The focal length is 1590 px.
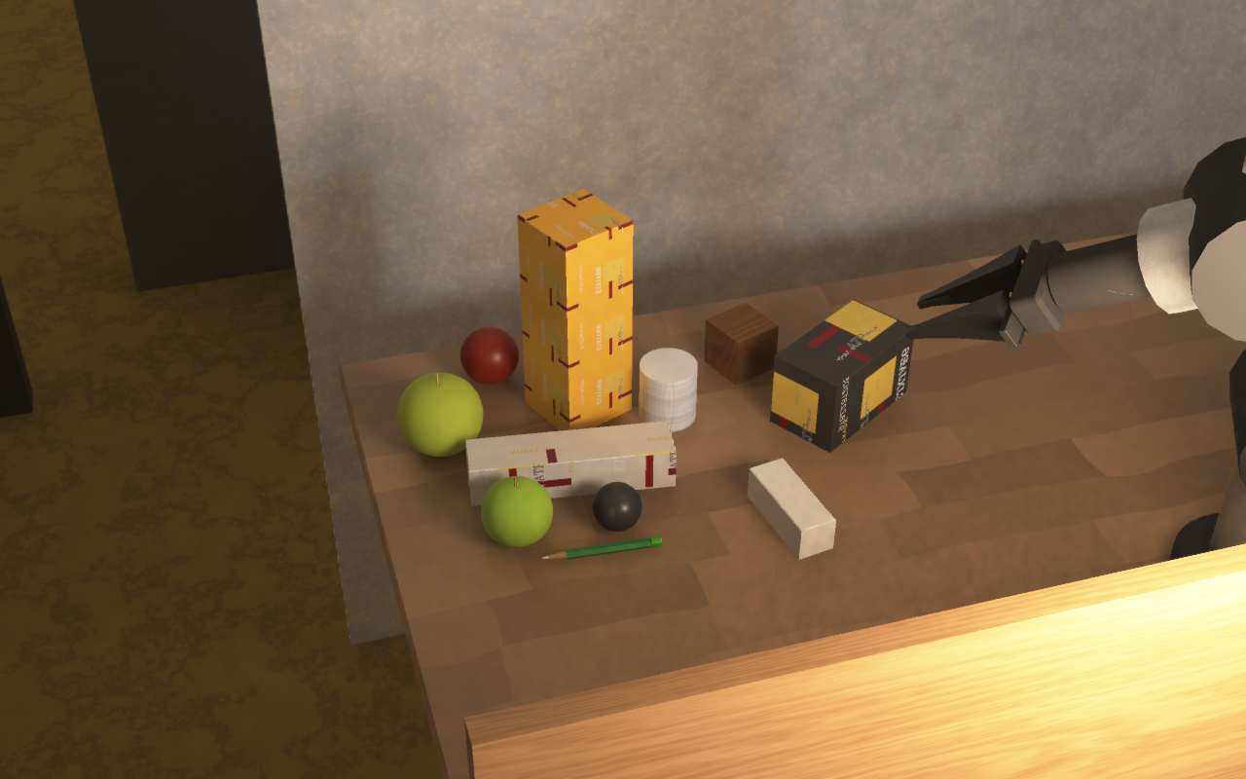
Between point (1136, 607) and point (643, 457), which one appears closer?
point (1136, 607)

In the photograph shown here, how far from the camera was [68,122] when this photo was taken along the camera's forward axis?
11.515 ft

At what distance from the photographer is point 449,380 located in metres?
1.424

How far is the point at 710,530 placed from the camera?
1371 mm

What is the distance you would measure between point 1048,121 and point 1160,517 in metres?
0.828

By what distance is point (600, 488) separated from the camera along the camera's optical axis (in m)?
1.404

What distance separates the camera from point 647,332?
1.606 meters

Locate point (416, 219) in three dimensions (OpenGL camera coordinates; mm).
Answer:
(-245, 201, -1880)

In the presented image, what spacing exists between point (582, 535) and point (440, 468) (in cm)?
15.7

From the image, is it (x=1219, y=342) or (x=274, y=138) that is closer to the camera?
(x=1219, y=342)

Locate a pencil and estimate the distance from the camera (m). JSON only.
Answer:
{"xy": [606, 548], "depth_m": 1.342}

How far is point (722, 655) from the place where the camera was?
4.114 ft

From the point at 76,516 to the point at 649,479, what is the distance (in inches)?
54.56

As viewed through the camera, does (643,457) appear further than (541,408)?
No

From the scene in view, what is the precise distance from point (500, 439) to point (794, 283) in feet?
2.617

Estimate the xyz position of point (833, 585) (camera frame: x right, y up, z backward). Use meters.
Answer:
(0.175, -0.163, -1.317)

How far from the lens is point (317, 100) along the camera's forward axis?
1.755m

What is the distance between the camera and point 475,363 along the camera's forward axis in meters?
1.502
